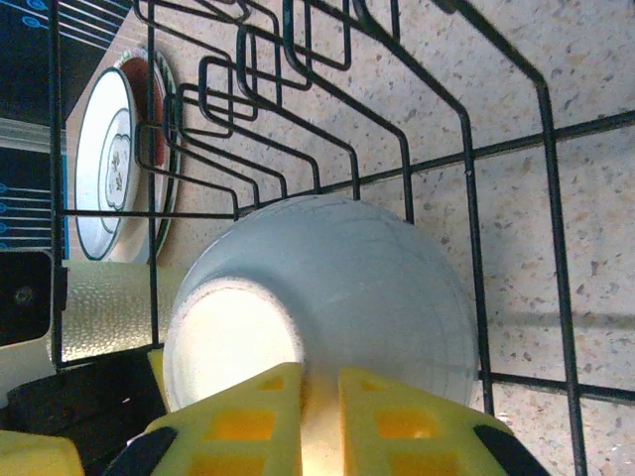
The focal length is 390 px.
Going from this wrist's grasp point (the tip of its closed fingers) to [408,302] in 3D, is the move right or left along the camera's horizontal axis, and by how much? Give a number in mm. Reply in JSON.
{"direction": "right", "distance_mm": 22}

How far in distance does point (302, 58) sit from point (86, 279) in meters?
0.208

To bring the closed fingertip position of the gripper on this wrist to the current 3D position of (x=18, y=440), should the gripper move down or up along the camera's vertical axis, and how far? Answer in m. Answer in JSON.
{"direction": "down", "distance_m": 0.019}

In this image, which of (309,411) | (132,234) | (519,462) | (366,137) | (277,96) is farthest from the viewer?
(132,234)

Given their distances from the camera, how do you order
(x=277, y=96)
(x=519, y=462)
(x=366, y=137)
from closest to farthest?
(x=519, y=462) < (x=366, y=137) < (x=277, y=96)

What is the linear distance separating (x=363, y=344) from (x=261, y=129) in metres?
0.206

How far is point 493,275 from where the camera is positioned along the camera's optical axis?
0.153m

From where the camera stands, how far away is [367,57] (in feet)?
0.656

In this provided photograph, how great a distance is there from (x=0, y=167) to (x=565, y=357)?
0.896m

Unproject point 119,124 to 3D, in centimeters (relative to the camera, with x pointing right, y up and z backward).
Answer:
(-21.5, 12.7, -41.6)

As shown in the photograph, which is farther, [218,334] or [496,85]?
[496,85]

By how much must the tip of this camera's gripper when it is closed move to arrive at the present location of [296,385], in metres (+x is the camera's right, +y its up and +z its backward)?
(-0.006, 0.005, 0.014)

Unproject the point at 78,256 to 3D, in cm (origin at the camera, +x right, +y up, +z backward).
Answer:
(-39.6, -2.4, -63.6)

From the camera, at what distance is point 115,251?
422 millimetres

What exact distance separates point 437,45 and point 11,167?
828 millimetres

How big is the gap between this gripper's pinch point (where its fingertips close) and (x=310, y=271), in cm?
2.8

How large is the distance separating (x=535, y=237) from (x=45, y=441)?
168 mm

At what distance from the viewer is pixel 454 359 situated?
11.0cm

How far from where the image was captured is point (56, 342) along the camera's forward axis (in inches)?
7.62

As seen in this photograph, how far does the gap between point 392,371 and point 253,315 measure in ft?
0.123

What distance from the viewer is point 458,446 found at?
0.058 metres

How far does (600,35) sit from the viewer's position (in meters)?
0.129

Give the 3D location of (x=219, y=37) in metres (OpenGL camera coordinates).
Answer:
(-0.079, 0.164, -0.309)

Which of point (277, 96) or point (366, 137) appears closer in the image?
point (366, 137)

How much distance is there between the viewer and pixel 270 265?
10.3 cm

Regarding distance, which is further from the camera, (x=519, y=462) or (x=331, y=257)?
(x=331, y=257)

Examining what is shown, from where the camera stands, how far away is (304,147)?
23.4 cm
